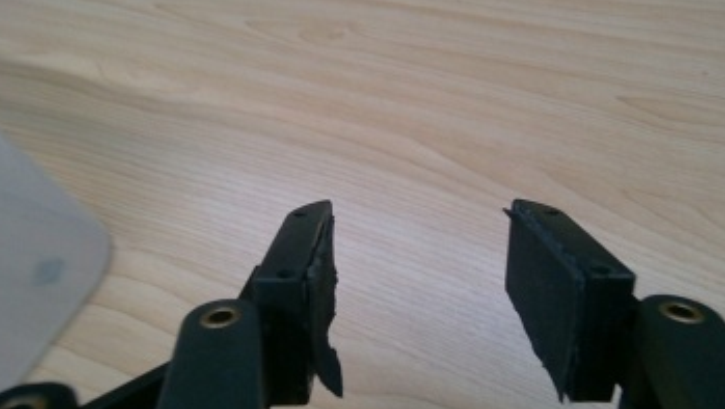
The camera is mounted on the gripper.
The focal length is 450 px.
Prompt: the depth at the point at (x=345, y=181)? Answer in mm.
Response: Its depth is about 204 millimetres.

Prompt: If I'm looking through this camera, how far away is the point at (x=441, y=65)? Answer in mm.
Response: Looks like 239 millimetres.

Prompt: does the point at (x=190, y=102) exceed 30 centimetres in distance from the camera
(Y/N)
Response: N

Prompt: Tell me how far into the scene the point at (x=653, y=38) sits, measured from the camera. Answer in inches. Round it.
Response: Depth: 9 inches.

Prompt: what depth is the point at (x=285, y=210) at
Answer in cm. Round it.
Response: It's roughly 20 centimetres from the lens.

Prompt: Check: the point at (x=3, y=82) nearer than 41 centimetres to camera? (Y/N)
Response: Y

